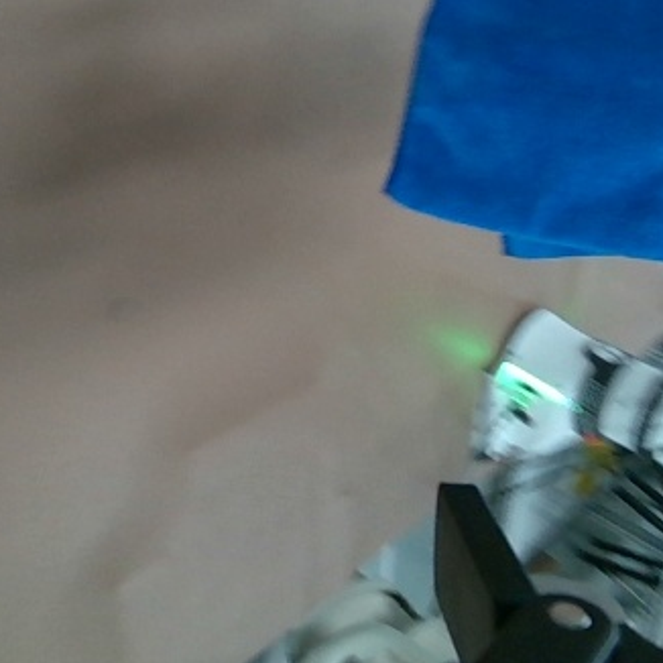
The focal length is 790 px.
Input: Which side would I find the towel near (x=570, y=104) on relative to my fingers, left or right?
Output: Right.
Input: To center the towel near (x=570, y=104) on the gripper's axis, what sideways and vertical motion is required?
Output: Right 15.2 cm, up 10.2 cm.
